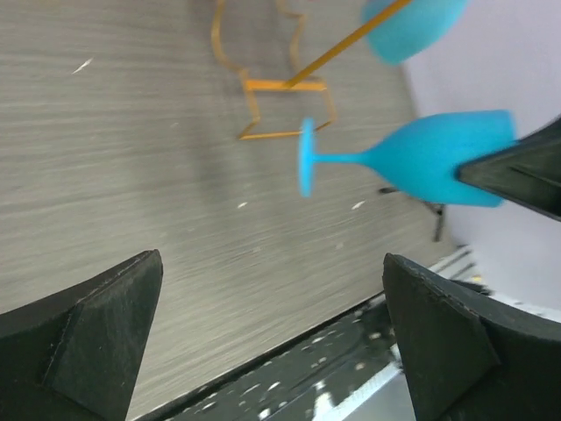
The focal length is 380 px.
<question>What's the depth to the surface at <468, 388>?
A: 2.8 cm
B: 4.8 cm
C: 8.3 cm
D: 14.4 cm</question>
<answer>C</answer>
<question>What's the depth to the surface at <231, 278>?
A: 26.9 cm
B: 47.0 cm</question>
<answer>B</answer>
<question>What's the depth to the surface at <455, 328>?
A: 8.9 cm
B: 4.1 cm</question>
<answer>A</answer>
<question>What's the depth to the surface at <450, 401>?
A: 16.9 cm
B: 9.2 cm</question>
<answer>B</answer>
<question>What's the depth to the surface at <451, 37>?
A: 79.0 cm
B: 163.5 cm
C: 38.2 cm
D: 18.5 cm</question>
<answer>A</answer>
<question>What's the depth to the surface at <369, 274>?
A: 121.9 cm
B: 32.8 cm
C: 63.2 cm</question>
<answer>C</answer>
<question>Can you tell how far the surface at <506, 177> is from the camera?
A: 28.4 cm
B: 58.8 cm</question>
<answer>A</answer>
